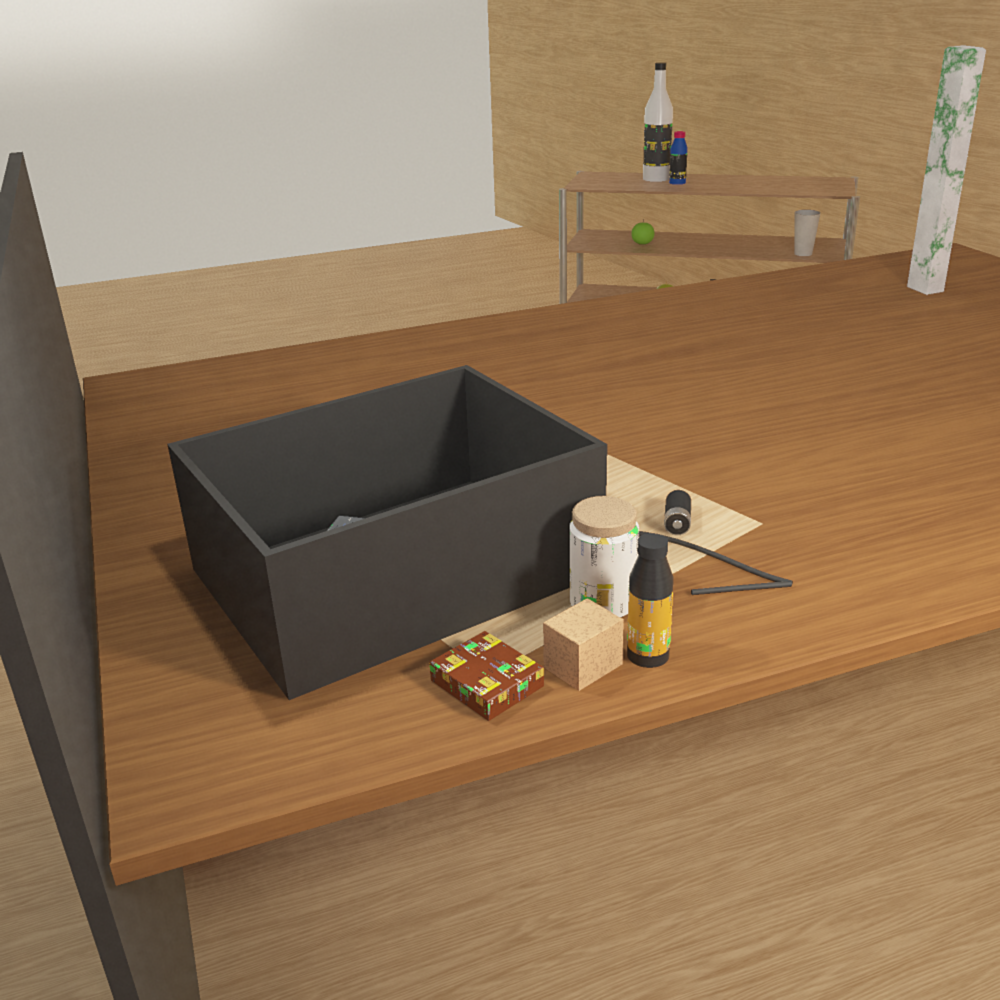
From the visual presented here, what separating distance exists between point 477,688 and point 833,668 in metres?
0.378

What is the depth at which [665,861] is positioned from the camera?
1.865m

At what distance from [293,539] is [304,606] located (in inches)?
12.64

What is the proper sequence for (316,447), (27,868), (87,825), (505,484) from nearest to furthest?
1. (87,825)
2. (505,484)
3. (316,447)
4. (27,868)

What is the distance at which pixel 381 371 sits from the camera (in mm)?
1824

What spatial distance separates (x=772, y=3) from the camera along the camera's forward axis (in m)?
3.834

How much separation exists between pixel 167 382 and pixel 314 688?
93.8cm

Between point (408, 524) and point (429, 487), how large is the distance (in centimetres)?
36.8

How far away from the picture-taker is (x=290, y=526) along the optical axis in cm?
131.1

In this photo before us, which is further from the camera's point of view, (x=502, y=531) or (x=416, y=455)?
(x=416, y=455)

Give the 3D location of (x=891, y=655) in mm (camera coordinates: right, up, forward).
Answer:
(418, -166, 1113)

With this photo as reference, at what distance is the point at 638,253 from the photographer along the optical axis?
2.874 m

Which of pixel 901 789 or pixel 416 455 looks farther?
pixel 901 789

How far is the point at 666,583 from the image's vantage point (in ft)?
3.377

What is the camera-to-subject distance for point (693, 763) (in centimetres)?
207.9

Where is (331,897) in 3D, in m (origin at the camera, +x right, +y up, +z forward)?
(-0.294, -0.695, 1.820)

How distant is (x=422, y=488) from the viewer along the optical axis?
1.401 meters
